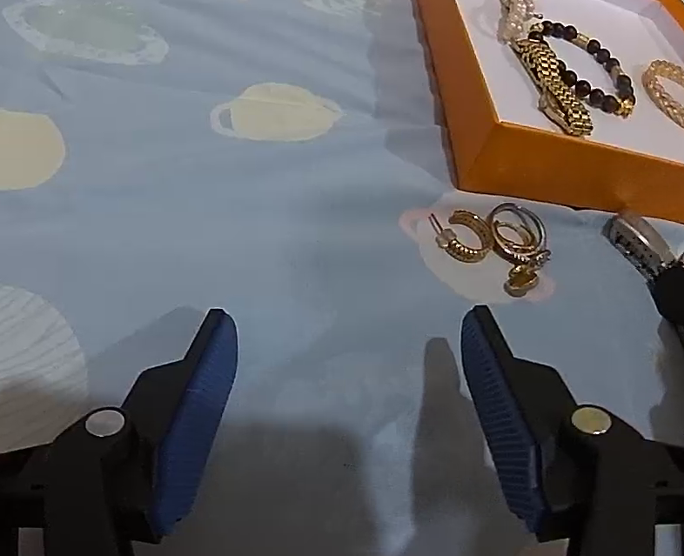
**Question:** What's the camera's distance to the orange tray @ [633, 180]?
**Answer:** 6.7 inches

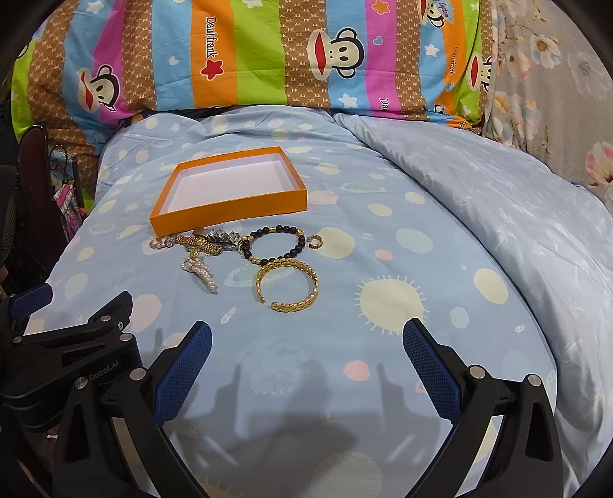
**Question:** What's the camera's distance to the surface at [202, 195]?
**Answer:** 13.8 inches

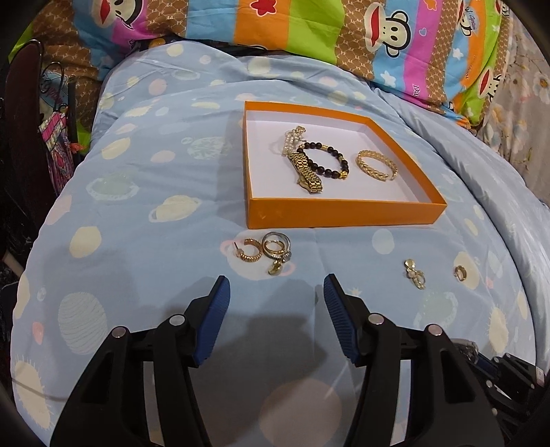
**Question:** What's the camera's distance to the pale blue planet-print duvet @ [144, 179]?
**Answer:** 7.1 inches

